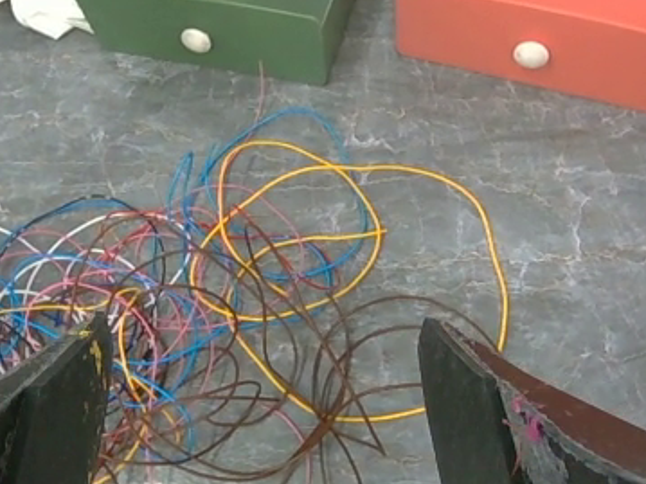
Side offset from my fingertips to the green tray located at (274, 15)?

Right: 4 millimetres

